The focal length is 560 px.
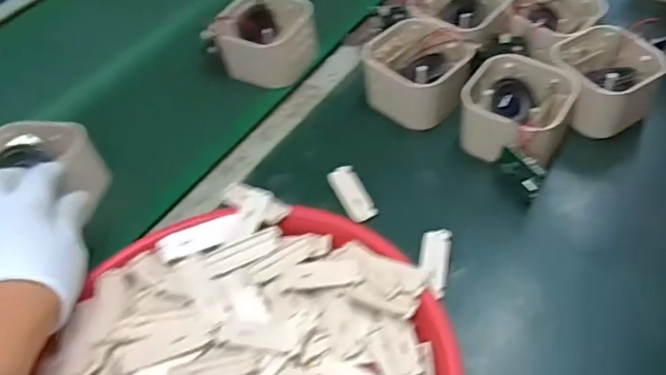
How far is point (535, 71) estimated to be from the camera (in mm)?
488

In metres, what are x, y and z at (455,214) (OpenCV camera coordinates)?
(0.110, 0.024, 0.481)

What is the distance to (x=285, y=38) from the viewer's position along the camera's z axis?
593 millimetres

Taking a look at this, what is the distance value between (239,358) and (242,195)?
0.428 feet

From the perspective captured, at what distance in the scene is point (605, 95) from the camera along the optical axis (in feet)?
1.57

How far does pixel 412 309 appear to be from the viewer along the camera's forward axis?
0.39 meters

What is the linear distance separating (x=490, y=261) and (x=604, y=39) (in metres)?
0.25

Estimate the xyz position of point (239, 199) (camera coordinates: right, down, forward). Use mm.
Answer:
(-73, 9, 462)

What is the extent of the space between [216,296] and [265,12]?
13.04 inches

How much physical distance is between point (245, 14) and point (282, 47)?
5.6 centimetres

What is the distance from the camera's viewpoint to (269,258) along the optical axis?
17.04 inches

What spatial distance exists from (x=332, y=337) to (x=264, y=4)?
377mm

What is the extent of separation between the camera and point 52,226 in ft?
1.37

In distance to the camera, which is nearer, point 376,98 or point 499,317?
point 499,317

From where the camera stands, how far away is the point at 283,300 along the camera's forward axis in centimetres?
41.7

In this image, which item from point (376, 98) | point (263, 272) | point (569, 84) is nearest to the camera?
point (263, 272)

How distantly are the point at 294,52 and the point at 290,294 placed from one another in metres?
0.29

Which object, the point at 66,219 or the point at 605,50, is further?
the point at 605,50

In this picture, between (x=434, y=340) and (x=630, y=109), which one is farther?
(x=630, y=109)

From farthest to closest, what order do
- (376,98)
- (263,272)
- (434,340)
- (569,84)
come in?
(376,98) > (569,84) > (263,272) > (434,340)

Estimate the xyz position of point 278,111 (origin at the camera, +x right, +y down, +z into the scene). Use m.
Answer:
(-0.053, -0.078, 0.579)

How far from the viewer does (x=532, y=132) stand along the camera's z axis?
0.45 metres

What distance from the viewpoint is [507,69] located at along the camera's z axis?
1.632 ft
